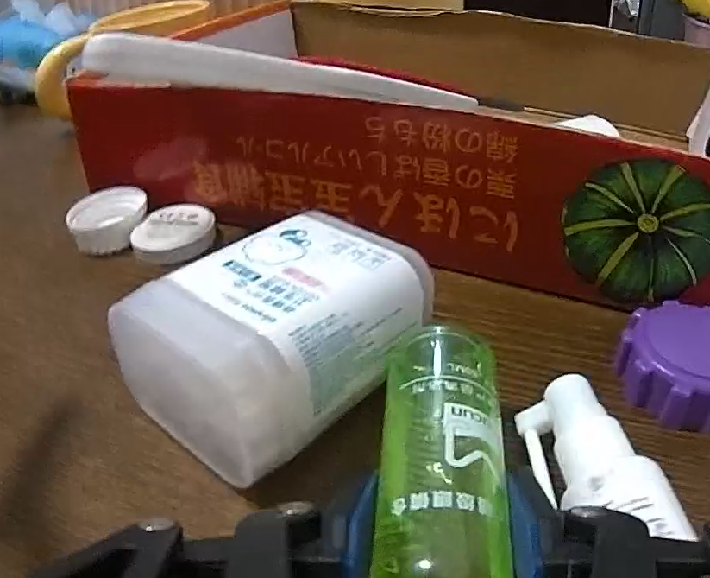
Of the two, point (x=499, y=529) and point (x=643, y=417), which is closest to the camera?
point (x=499, y=529)
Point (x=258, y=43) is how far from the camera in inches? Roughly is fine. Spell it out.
seventeen inches
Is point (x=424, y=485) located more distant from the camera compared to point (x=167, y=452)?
no
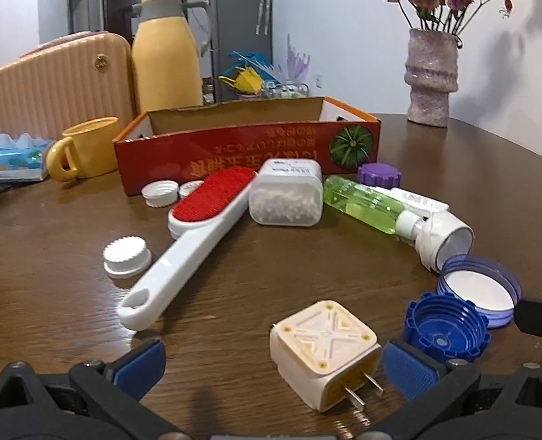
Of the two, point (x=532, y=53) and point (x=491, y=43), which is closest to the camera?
point (x=532, y=53)
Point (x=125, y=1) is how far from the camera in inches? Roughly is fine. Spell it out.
one hundred forty-six inches
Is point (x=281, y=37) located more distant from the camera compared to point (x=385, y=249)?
yes
